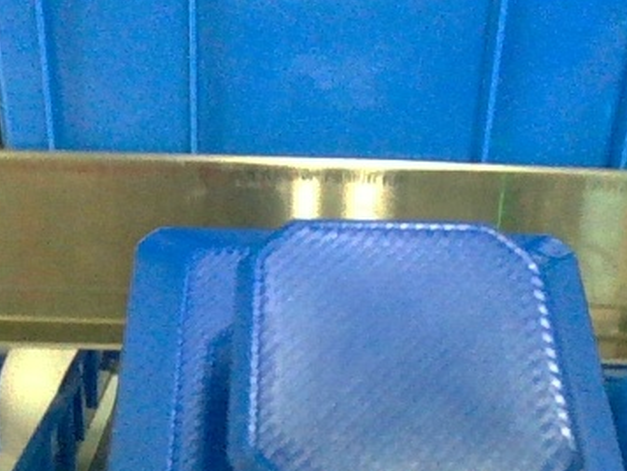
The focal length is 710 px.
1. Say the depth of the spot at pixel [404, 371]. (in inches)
about 2.4 in
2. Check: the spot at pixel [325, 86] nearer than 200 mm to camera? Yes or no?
no
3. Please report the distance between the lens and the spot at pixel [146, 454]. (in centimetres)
about 5.9 cm
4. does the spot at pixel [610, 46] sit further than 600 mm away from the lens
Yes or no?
no
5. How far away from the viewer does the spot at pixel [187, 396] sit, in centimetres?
about 6.1 cm
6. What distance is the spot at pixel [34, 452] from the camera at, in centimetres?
about 74.4 cm
